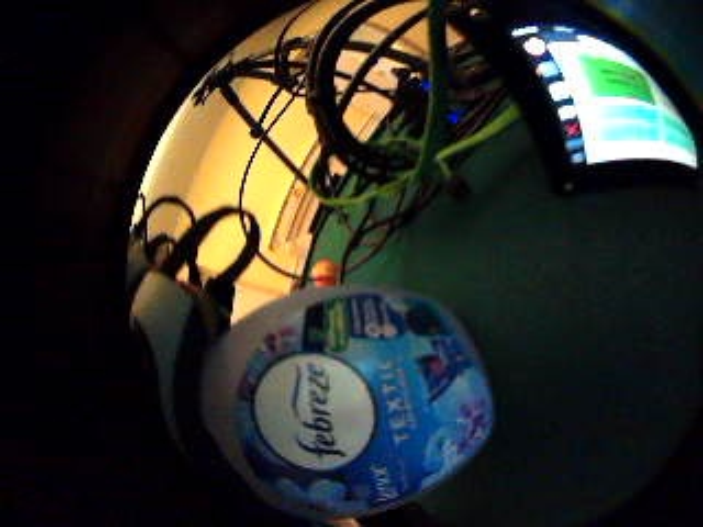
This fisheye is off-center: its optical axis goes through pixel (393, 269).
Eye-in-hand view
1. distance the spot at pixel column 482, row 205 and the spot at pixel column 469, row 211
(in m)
About 0.012 m, straight-line.
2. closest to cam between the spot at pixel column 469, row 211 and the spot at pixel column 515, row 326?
Closer: the spot at pixel column 515, row 326
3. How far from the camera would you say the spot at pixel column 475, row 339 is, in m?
Depth: 0.091 m.
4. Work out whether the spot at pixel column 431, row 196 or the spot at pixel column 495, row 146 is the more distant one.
The farther one is the spot at pixel column 431, row 196.
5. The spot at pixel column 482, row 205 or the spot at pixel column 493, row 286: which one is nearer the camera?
The spot at pixel column 493, row 286 is closest.
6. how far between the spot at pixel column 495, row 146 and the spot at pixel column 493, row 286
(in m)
Around 0.123 m, point to point.
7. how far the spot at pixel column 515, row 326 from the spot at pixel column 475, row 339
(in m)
About 0.026 m, straight-line.
